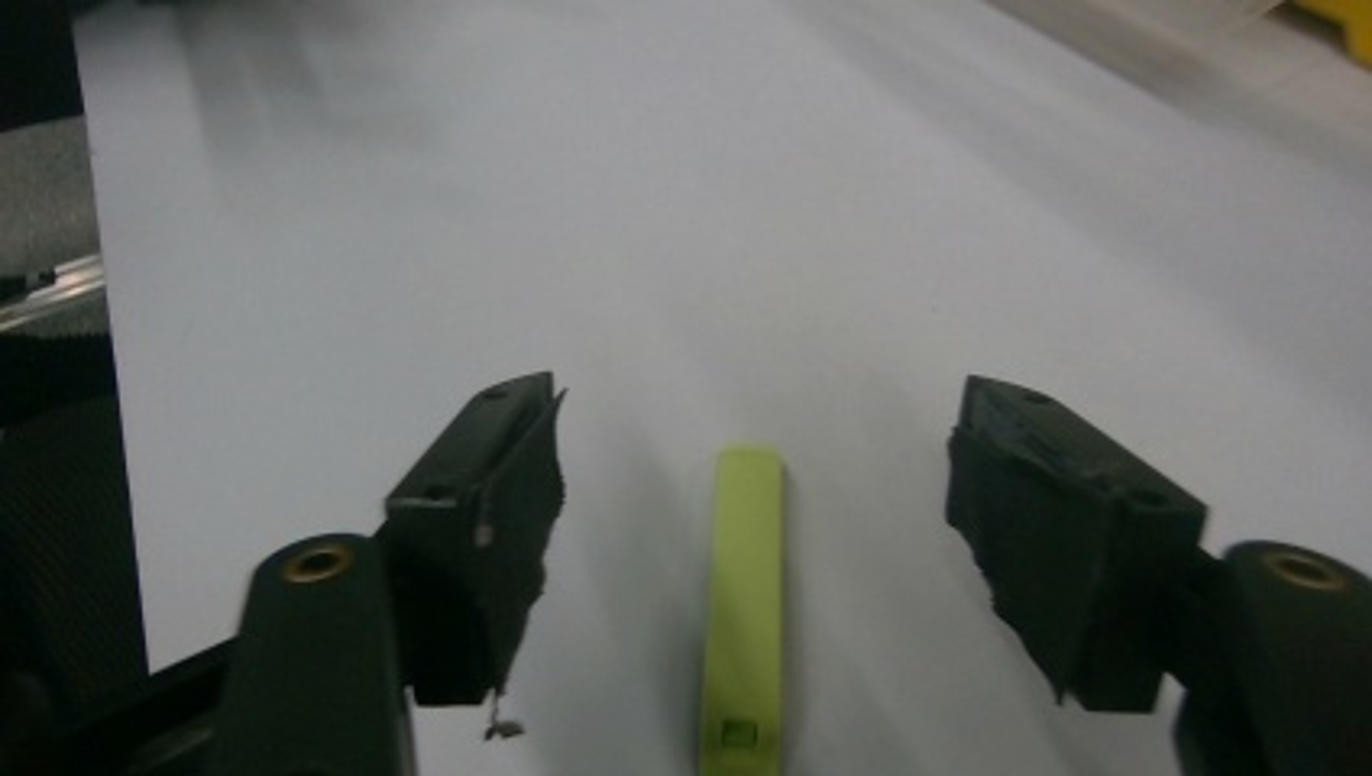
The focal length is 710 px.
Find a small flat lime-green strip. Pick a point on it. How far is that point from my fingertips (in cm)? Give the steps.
Where the fingertips would meet: at (740, 428), depth: about 11.2 cm
Small flat lime-green strip: at (745, 619), depth: about 12.4 cm
Forward = object depth - fingertip depth = 12.4 - 11.2 = 1.2 cm
Right of the fingertips: about 0.2 cm
Down from the fingertips: about 3.4 cm
Total distance = sqrt(forward^2 + right^2 + down^2) = sqrt(1.2^2 + 0.2^2 + 3.4^2) = 3.6 cm
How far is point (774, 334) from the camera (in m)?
0.172
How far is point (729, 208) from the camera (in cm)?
19.8
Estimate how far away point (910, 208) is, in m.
0.195
